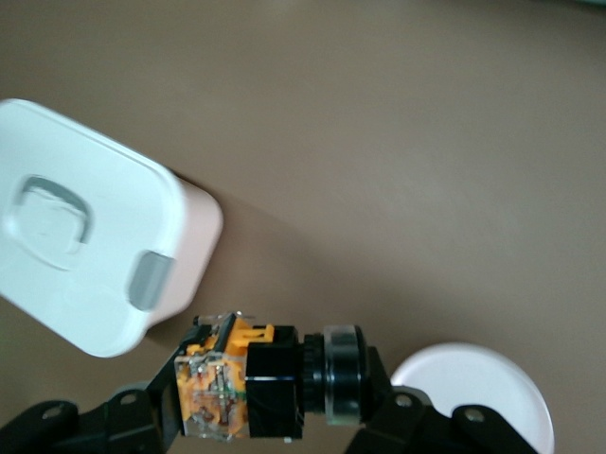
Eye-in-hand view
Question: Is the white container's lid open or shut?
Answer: The lid is shut.

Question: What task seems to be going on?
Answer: The robot seems to be picking up or moving a small electrical part.

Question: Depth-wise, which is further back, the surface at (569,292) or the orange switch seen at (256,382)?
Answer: The surface at (569,292)

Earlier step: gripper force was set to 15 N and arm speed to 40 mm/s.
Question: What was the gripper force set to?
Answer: The gripper force was set to 15 N.

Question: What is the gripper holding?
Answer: A clear, orange and black switch-like part

